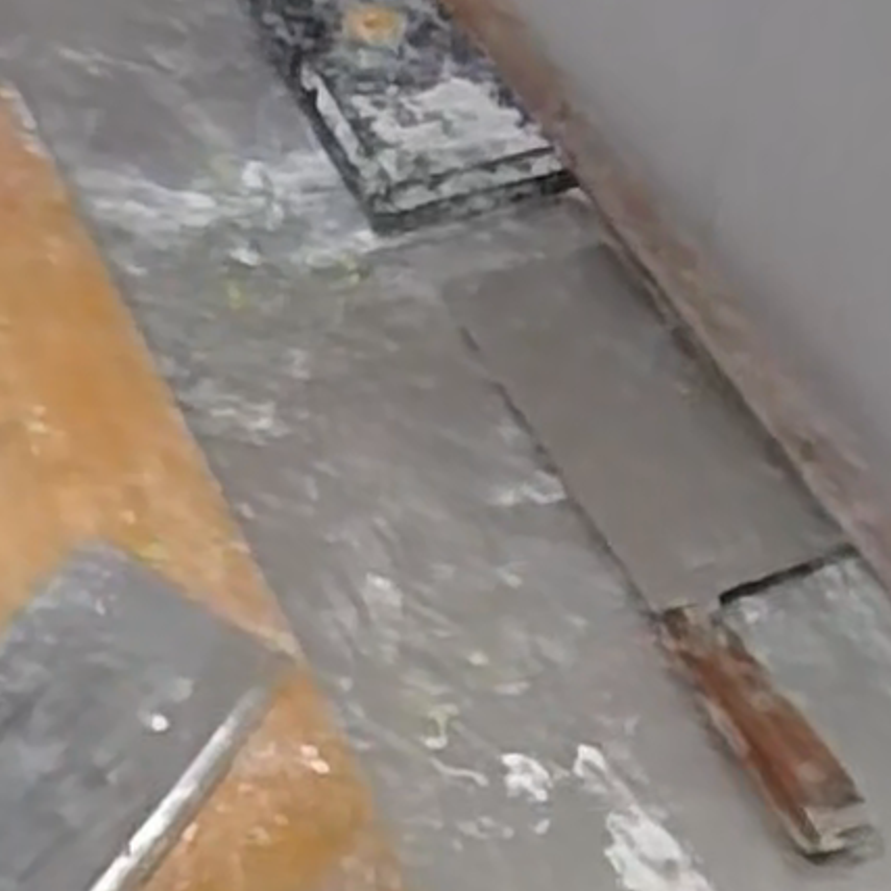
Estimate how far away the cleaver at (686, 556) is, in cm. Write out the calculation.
Edges: (514, 262), (870, 834)
Real span ≈ 32.3 cm
Span in the image = √((870 - 514)² + (834 - 262)²) = 674 px
Focal length ≈ 1550 px
Distance = focal length · real span / span in the image = 1550 · 32.3 / 674 = 74.3 cm
